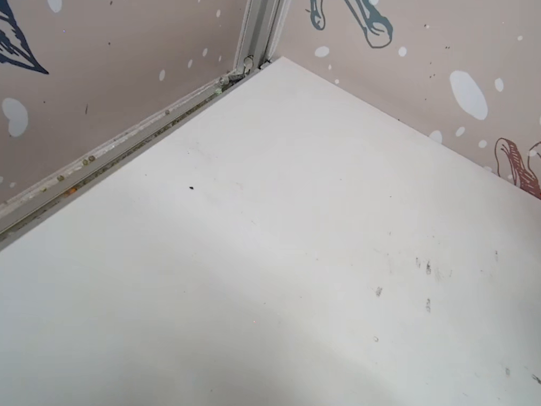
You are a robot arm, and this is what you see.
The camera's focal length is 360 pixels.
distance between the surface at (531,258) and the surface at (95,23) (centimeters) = 42.2
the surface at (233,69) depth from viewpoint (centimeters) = 52.2
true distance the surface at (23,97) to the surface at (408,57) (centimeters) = 41.7
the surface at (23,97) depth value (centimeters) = 24.3
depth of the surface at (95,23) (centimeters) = 27.4
